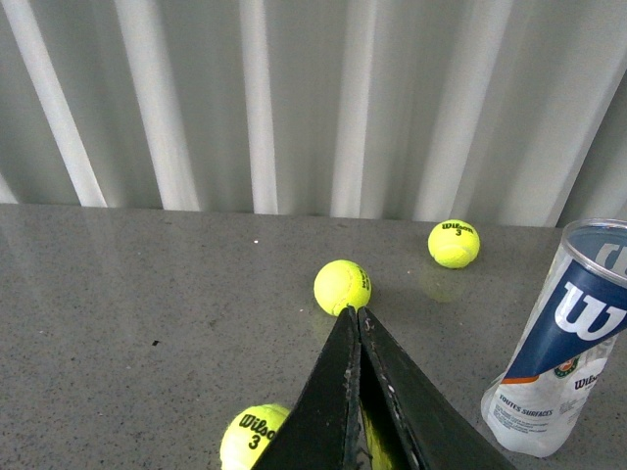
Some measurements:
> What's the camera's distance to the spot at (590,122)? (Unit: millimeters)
That's 547 mm.
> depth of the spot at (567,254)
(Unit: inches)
That's 10 in.
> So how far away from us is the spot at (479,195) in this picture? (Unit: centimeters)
It's 64 cm away.
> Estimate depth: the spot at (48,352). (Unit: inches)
I'd say 16 in.
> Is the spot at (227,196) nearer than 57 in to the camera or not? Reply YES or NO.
YES
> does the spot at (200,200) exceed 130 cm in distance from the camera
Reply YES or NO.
NO
